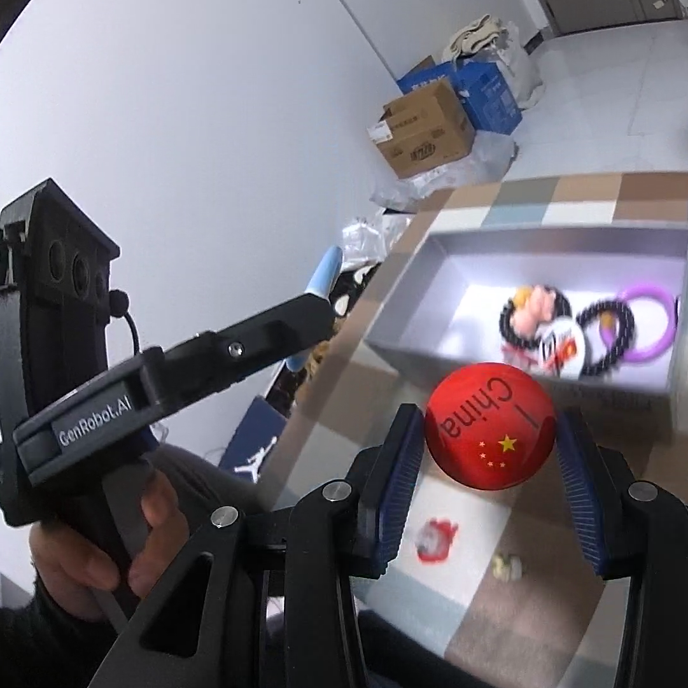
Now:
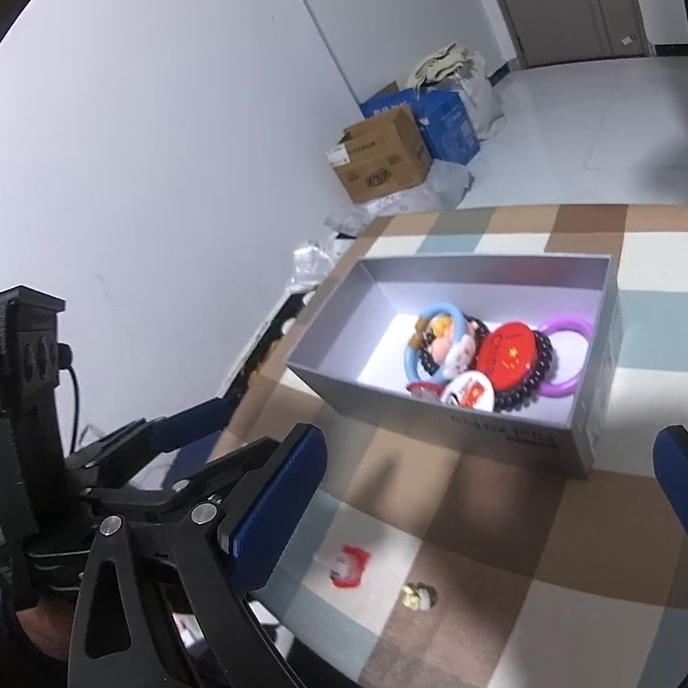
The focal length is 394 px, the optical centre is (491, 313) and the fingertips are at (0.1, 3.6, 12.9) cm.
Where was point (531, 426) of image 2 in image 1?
[630, 393]
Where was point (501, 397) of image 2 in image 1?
[587, 366]
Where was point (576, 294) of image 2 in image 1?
[654, 263]
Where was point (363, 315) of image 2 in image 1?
[437, 289]
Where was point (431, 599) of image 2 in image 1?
[522, 568]
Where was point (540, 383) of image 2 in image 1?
[624, 351]
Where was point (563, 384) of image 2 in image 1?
[644, 351]
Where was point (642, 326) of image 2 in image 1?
out of view
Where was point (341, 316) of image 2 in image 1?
[416, 290]
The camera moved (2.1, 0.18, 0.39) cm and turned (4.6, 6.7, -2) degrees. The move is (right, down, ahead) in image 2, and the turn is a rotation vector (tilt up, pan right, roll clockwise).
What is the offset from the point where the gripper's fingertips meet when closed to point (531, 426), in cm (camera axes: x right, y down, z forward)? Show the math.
In image 1: (630, 393)
Lens distortion: too large to triangulate
Depth: about 14.4 cm
Right of the camera = (x - centre x) * depth / focal length = (531 - 491) * 14.4 / 394 = 1.5 cm
Down from the camera = (y - centre y) * depth / focal length = (426 - 313) * 14.4 / 394 = 4.1 cm
Offset = (right, down, depth) - fingertips = (1.5, 4.1, 14.4) - (0.1, 3.6, 12.9) = (1.4, 0.5, 1.5) cm
Would closing now pinch that exact spot? maybe
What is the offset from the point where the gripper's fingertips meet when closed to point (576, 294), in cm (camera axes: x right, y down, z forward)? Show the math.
In image 1: (654, 263)
Lens distortion: too large to triangulate
Depth: about 21.7 cm
Right of the camera = (x - centre x) * depth / focal length = (576 - 491) * 21.7 / 394 = 4.7 cm
Down from the camera = (y - centre y) * depth / focal length = (294 - 313) * 21.7 / 394 = -1.0 cm
Offset = (right, down, depth) - fingertips = (4.7, -1.0, 21.7) - (0.1, 3.6, 12.9) = (4.6, -4.6, 8.8) cm
Would closing now pinch that exact spot? no
